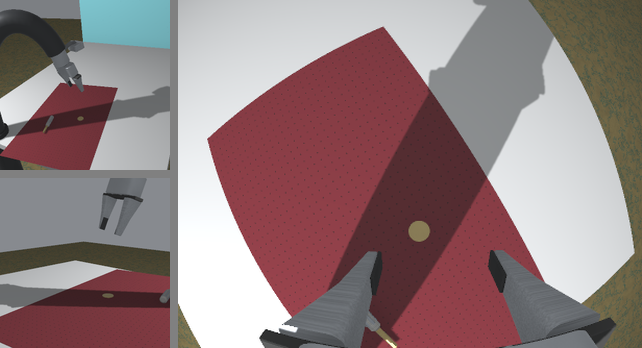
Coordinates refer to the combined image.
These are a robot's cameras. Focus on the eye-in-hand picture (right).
### If I'm looking through this camera, how far away is the spot at (359,206)? Answer in millimetres.
273

### Distance, the spot at (221,320) to the coin @ (419,231)? Answer in millimetres.
349

### I'd like the distance from the camera to the coin @ (419,231). Answer in millimetres.
272

### Please verify whether the lens is less than 200 millimetres from the spot at (476,19).
no

### What distance separates the spot at (221,320) from the camera? Answer in millimetres.
240

